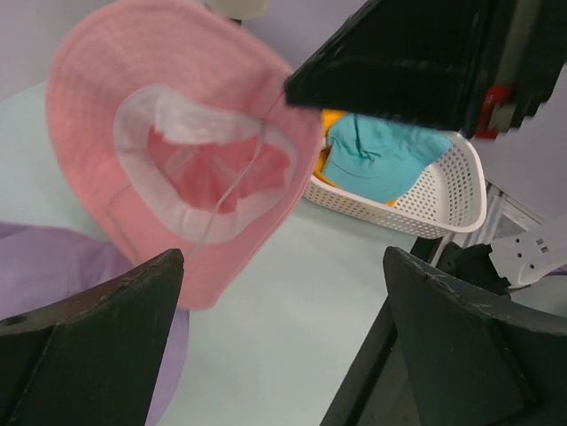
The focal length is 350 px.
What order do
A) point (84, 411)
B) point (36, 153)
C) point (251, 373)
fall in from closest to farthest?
point (84, 411), point (251, 373), point (36, 153)

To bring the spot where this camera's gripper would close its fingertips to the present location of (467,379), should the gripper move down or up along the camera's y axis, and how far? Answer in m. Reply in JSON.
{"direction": "down", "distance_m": 0.024}

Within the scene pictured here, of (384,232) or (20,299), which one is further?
(384,232)

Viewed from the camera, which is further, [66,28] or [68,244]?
[66,28]

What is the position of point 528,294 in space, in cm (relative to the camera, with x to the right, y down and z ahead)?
(45.3, 16.0, 63.4)

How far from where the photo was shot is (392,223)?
0.60m

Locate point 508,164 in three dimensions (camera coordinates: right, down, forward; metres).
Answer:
(0.460, -0.091, 0.707)

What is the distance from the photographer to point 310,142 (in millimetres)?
189

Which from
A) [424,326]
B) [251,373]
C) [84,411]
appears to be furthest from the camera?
[251,373]

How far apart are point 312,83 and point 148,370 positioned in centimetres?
13.4

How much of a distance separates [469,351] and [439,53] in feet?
0.35

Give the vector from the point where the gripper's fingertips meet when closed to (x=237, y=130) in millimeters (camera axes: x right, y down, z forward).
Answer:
(-29, -68, 74)

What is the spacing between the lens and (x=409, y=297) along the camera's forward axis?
11.9 cm

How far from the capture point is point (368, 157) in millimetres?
658

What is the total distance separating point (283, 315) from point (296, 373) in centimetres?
8.0

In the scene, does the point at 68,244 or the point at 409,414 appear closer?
the point at 68,244

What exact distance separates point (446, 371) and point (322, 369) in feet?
1.41

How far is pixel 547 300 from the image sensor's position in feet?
2.07

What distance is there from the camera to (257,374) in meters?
0.46

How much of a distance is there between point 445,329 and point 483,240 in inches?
26.34

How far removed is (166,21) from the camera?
202 millimetres

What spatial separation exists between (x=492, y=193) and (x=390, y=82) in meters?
0.72

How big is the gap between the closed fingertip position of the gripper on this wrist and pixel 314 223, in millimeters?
455

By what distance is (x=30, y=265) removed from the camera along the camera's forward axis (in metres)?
0.24

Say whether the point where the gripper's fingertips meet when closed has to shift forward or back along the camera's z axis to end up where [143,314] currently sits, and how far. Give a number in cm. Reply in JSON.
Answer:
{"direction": "back", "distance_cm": 4.2}

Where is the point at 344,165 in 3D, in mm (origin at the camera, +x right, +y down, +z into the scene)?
(107, -80, 633)

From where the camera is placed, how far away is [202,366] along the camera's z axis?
0.45 meters
